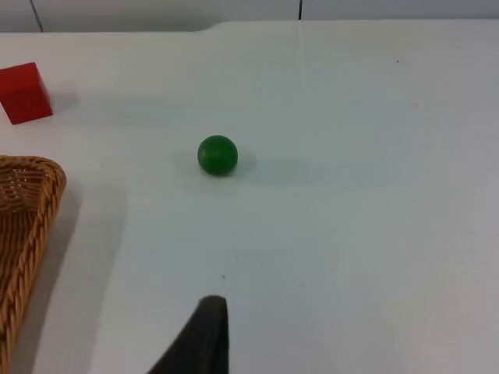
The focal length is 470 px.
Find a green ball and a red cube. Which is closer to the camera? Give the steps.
Green ball: pixel (217, 154), depth ≈ 50.1 cm
Red cube: pixel (23, 93), depth ≈ 55.8 cm
Depths: 50.1 < 55.8
Answer: green ball
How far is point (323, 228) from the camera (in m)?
0.479
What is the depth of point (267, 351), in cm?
39.7
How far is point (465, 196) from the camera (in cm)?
50.7
